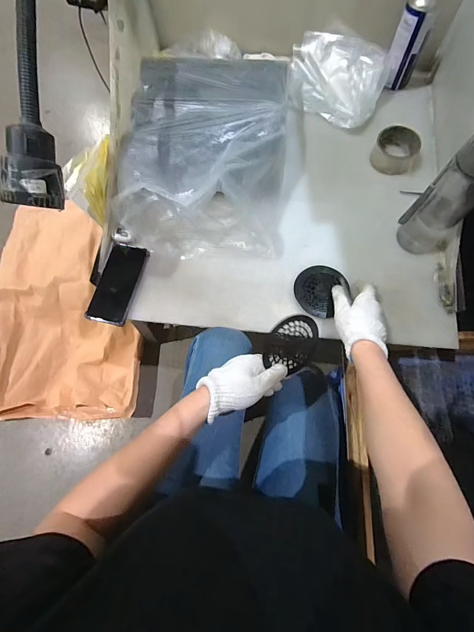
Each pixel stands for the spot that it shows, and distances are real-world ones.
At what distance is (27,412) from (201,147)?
2.727 ft

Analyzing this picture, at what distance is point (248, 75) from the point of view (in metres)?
0.652

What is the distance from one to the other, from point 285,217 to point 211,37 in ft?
1.458

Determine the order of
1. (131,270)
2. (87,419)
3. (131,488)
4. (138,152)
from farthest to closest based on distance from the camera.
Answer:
(87,419), (131,270), (138,152), (131,488)

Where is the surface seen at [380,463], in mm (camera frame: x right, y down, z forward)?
(173, 179, 388)

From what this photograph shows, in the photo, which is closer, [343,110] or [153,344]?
[343,110]

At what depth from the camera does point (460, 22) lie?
0.643 m

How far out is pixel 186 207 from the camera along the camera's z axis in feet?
1.820

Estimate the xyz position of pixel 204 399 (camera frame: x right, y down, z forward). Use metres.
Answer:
(-0.043, 0.107, 0.414)

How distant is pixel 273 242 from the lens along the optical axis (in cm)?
63.3

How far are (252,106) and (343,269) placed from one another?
0.363 metres

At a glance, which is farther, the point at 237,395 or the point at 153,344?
the point at 153,344

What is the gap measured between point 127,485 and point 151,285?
1.179ft

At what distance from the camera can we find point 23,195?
1.319 ft

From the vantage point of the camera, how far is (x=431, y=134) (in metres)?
0.706

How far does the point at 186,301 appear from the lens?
2.002 ft

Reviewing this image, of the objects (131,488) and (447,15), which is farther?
(447,15)

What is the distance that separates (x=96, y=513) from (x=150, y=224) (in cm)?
49.6

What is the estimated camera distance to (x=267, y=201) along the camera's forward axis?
24.63 inches

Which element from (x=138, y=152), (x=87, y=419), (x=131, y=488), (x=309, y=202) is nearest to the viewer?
(x=131, y=488)

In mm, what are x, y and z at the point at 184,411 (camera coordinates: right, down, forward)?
(-67, 121, 403)

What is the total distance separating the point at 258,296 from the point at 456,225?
0.369 m

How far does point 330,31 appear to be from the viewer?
71.0cm
